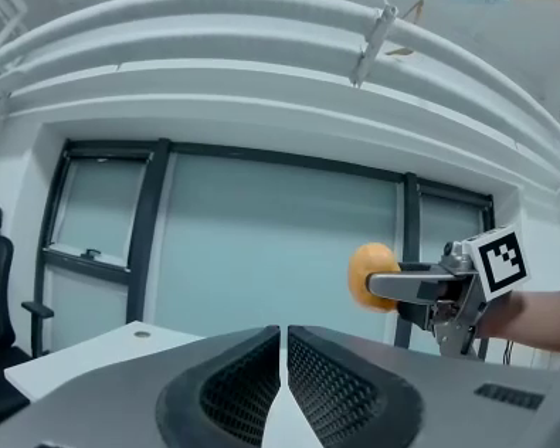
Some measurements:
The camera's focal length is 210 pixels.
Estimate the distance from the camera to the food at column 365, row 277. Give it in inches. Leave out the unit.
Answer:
9.9
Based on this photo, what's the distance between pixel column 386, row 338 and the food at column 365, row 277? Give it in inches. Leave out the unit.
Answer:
54.2
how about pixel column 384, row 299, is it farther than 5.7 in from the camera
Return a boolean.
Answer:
true
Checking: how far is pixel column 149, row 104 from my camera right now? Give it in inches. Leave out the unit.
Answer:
41.6
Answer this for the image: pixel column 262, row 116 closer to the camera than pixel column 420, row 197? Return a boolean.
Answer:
true
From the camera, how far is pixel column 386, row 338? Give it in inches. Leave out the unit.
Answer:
49.7
